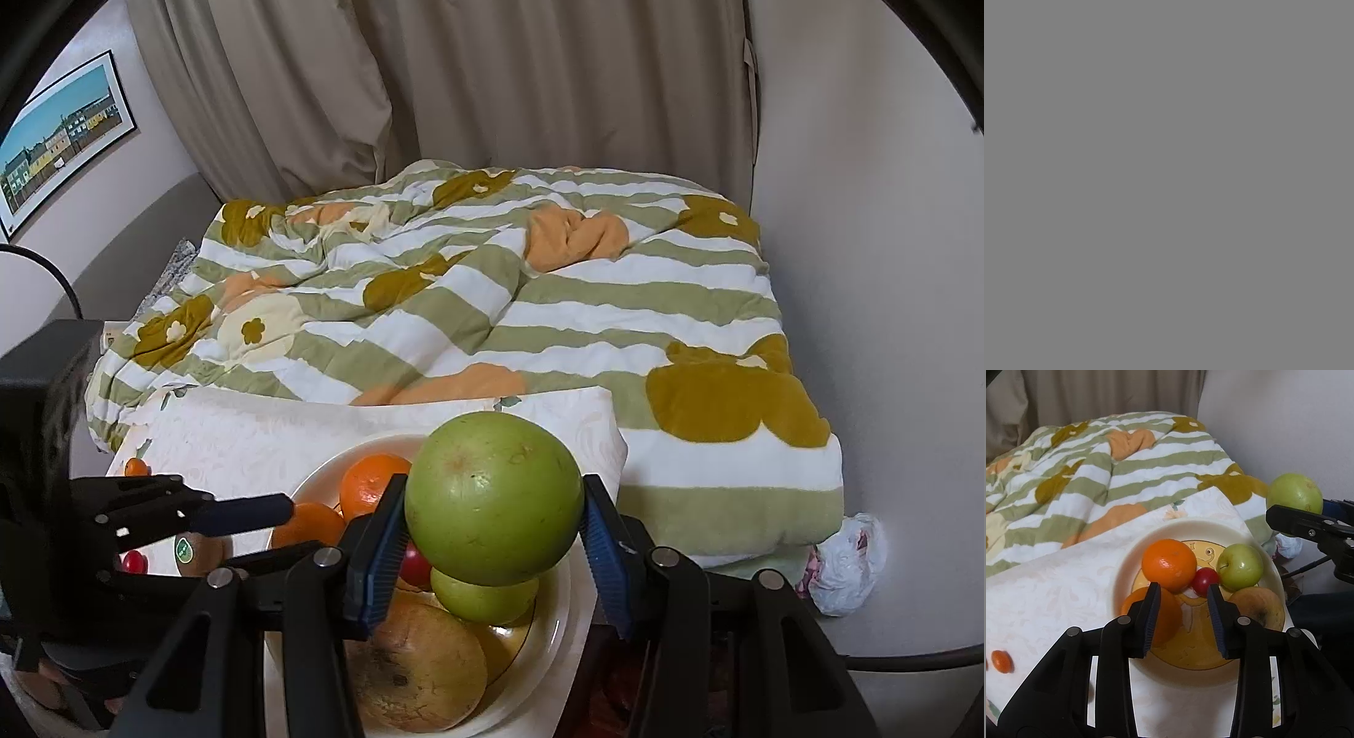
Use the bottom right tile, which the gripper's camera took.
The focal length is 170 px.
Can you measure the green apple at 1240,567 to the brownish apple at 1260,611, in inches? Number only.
2.1
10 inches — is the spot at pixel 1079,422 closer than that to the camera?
no
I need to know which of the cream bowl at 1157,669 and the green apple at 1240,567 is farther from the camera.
green apple
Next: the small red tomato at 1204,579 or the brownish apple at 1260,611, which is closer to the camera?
brownish apple
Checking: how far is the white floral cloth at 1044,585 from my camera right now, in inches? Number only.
7.6
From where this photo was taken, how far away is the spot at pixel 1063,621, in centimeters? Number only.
17.8
